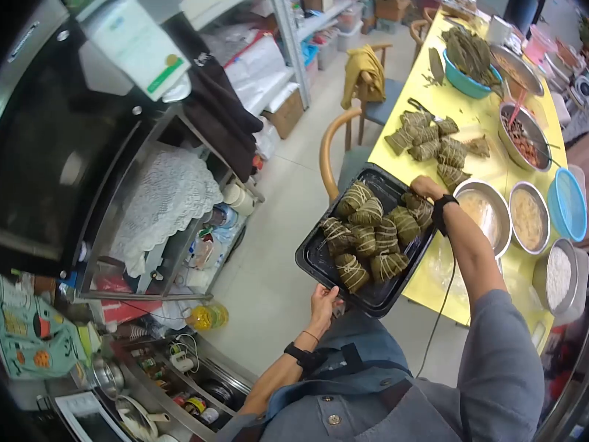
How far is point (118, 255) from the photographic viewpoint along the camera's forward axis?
0.820m

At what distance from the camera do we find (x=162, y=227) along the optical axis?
0.899 meters

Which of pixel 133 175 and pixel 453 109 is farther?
pixel 133 175

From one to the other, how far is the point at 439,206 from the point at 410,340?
199.0 centimetres

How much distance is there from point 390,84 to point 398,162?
5.713 ft

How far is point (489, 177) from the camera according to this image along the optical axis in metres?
0.559

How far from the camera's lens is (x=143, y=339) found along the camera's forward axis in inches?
39.43

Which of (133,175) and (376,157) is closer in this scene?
(376,157)

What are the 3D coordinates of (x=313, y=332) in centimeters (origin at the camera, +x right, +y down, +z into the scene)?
(3.8, 23.6, 43.9)

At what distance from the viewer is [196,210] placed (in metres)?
0.992

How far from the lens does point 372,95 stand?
1020 millimetres

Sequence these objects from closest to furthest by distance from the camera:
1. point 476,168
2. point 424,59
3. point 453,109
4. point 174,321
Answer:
point 476,168 → point 453,109 → point 424,59 → point 174,321

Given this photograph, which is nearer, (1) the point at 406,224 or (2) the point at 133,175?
(1) the point at 406,224

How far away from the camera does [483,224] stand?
0.476 m

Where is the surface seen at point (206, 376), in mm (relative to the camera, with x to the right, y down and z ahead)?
(-607, 1025, 1162)

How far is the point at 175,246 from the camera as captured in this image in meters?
1.015

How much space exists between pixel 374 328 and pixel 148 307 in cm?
109.9

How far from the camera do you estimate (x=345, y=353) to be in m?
0.420

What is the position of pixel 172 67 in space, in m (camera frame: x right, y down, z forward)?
(-0.370, -0.450, 0.481)

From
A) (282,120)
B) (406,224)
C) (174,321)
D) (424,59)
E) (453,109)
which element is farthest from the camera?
(282,120)

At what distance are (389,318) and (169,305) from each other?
72.09 inches

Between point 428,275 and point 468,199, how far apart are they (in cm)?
26.1

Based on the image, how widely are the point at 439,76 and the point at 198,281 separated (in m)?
1.759
